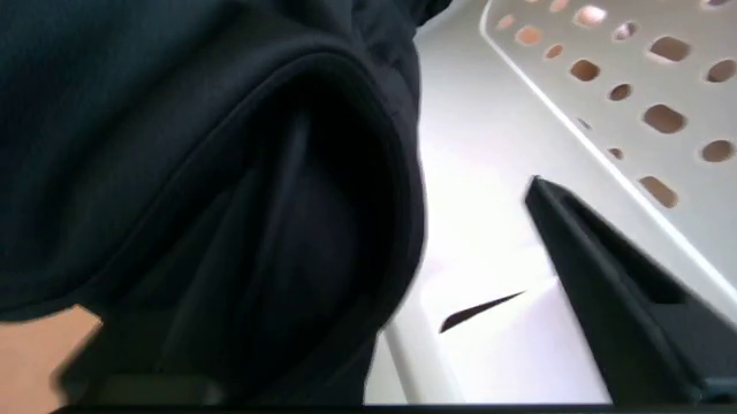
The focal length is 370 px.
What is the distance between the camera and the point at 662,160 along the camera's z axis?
21.6 cm

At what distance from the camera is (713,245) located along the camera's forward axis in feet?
0.62

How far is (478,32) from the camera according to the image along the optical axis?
35.5 cm

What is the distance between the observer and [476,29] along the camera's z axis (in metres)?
0.36

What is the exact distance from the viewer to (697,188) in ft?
0.66

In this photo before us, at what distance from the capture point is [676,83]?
22.1 cm

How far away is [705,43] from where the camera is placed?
0.22m

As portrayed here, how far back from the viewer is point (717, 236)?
18.9 cm
